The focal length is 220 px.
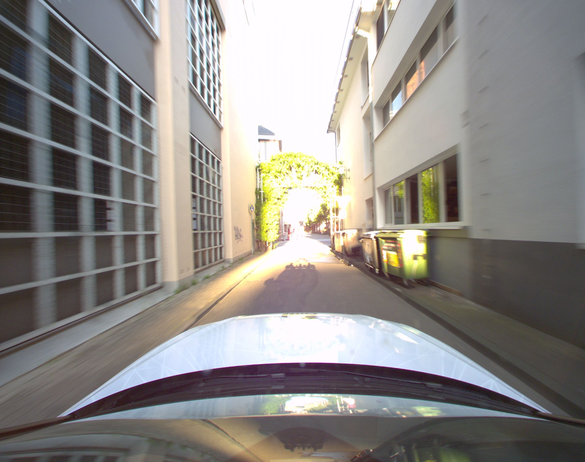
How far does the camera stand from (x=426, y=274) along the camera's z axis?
5.06 m

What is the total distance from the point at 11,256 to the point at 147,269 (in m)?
2.33

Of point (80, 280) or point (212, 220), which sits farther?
point (212, 220)

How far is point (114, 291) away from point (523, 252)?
648cm

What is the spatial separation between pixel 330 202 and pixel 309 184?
1.98 m

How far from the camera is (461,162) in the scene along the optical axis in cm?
416

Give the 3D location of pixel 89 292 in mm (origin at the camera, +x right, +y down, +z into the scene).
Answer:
(-3218, 966, 3409)

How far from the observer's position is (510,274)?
3209 mm

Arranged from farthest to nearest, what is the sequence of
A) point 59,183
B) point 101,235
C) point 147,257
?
point 147,257 > point 101,235 > point 59,183

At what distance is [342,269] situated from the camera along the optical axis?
8320mm

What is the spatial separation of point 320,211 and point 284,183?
158 feet

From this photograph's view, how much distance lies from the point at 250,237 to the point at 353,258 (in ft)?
20.8

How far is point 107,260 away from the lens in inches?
149

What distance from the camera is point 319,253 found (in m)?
14.0

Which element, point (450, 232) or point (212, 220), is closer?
point (450, 232)

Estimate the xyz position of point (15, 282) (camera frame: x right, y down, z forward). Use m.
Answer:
(-3.32, 0.61, 2.59)

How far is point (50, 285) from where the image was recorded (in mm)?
2847

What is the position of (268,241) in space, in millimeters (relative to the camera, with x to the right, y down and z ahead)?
(-1991, 811, 15469)

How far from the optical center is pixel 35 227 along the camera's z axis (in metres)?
2.75

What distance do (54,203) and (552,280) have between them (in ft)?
21.2

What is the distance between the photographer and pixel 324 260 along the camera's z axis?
11.0 meters

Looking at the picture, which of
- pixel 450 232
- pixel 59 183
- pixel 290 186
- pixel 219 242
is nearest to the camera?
pixel 59 183

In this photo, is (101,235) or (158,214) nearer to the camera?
(101,235)
